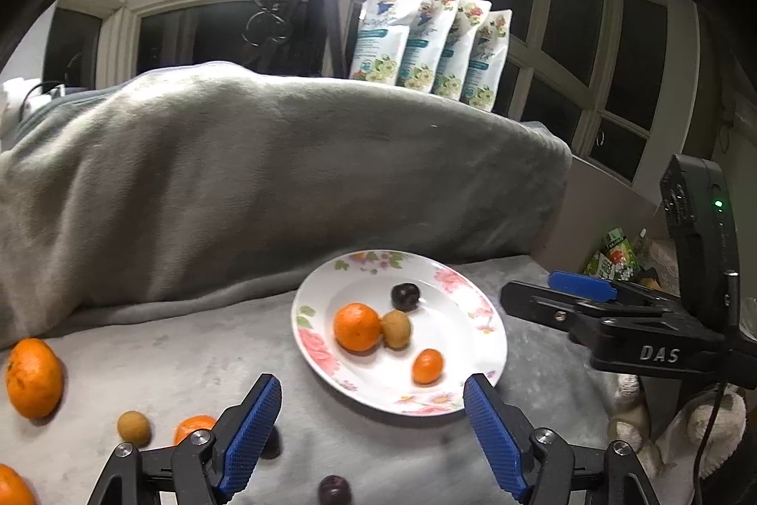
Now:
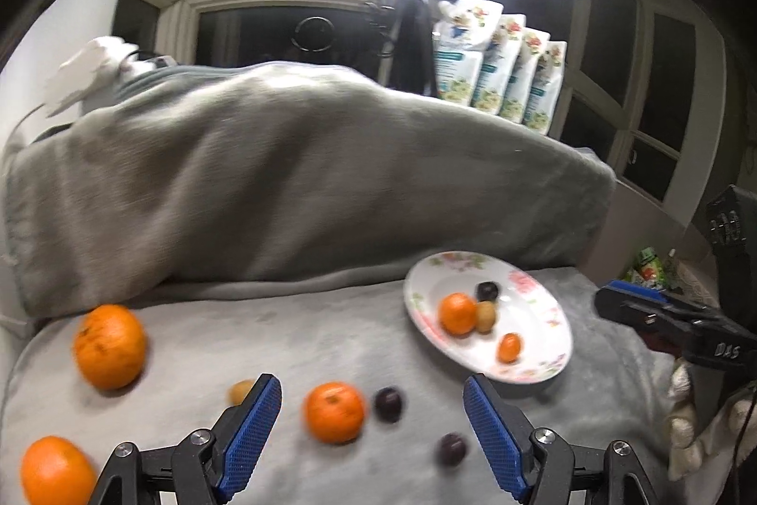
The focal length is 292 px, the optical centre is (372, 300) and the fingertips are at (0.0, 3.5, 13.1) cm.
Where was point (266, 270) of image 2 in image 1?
[163, 290]
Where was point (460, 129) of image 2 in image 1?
[353, 108]
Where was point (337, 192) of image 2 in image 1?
[211, 201]
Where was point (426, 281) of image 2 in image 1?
[324, 290]
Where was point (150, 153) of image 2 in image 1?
[39, 191]
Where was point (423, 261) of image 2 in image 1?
[324, 266]
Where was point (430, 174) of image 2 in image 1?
[317, 166]
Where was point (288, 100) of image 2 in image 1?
[149, 112]
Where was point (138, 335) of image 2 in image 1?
[51, 366]
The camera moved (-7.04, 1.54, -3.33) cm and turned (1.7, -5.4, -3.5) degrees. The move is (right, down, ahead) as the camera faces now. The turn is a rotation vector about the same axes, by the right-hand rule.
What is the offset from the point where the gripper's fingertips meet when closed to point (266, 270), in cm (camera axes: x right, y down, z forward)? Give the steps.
In image 1: (163, 290)
Lens distortion: too large to triangulate
Depth by eye ≈ 27.6 cm
Right of the camera ≈ -10.6 cm
Down from the camera ≈ -2.9 cm
From the fingertips = (right, down, depth) − fingertips = (-10.6, -2.9, 27.6) − (0.0, 3.5, 13.1) = (-10.6, -6.4, 14.5) cm
Is that point where the fingertips would close? no
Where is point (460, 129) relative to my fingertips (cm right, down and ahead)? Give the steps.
In image 1: (353, 108)
Lens distortion: too large to triangulate
Depth by eye ≈ 23.1 cm
Right of the camera ≈ 8.2 cm
Down from the camera ≈ -16.0 cm
From the fingertips = (right, down, depth) − fingertips = (8.2, -16.0, 23.1) − (0.0, 3.5, 13.1) = (8.2, -19.5, 10.0) cm
Is that point where the fingertips would close? no
